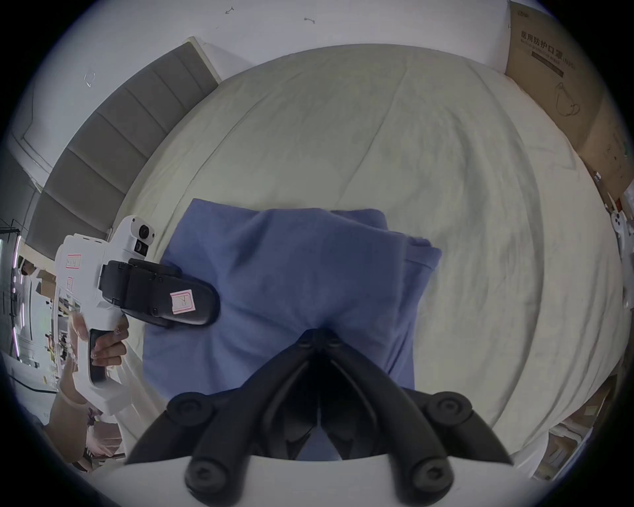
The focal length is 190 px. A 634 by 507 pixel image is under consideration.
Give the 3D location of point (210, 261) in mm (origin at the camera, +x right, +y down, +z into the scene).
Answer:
(-121, 9, 192)

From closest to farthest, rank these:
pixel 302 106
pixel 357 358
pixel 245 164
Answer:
pixel 357 358 < pixel 245 164 < pixel 302 106

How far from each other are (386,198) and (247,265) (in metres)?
0.148

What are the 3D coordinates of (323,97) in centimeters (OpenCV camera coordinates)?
(1.2, -27.5, 25.5)

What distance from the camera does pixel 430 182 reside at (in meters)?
0.155

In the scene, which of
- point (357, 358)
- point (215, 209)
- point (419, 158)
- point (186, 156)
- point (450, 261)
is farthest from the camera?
point (186, 156)

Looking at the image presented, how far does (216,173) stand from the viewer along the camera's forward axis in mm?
243

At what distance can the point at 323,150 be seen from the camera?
0.202 meters

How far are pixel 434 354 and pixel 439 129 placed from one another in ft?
0.849

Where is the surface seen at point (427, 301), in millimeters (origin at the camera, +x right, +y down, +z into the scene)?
(84, 36, 124)

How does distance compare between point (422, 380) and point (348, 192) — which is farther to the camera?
point (348, 192)

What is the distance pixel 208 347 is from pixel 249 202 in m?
0.168

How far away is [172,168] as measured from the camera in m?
0.315

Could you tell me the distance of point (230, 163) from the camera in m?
0.242

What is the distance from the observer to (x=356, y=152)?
0.189m

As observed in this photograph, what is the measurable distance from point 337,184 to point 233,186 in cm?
13.7

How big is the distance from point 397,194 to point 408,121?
0.134m

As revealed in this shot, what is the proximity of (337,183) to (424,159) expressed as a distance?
4.04 inches

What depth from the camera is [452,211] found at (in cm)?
14.1

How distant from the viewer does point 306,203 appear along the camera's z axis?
0.180 metres

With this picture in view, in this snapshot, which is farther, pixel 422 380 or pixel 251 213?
pixel 251 213

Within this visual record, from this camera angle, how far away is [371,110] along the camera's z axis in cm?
21.3

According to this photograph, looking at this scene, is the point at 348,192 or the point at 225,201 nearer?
the point at 348,192
